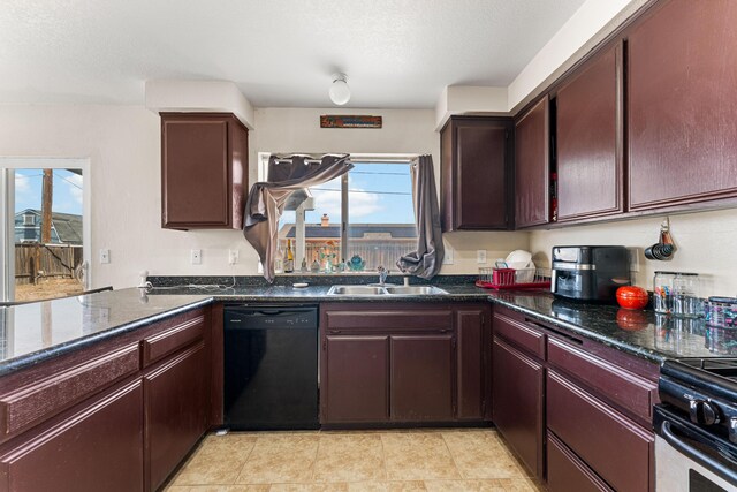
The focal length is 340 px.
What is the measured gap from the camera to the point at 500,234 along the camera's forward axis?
9.52ft

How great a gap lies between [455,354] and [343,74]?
2.00 m

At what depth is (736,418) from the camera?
2.46 feet

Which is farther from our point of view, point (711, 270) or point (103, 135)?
point (103, 135)

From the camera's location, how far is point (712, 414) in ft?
2.61

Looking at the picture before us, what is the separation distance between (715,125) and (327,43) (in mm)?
1792

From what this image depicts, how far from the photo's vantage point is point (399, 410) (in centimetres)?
220

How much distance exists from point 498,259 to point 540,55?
151cm

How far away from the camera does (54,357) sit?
1.06 m

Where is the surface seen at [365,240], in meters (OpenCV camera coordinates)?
(-0.03, -0.05, 2.99)

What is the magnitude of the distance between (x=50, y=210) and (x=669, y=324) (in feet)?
13.4

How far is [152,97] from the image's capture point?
7.89ft

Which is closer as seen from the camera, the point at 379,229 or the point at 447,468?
the point at 447,468

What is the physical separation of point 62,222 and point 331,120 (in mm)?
2341

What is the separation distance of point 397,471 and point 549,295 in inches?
54.6

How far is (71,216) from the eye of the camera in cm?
279

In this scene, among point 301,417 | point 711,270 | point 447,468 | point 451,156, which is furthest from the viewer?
point 451,156

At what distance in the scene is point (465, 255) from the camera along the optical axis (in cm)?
291

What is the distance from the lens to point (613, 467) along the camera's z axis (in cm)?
115

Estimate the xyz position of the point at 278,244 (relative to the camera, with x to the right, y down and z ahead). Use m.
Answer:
(-0.74, -0.01, 2.82)

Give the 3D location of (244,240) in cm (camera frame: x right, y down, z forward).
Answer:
(-102, -5, 283)

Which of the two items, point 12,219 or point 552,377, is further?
point 12,219

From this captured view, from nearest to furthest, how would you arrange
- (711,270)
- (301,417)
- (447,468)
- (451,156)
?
(711,270), (447,468), (301,417), (451,156)
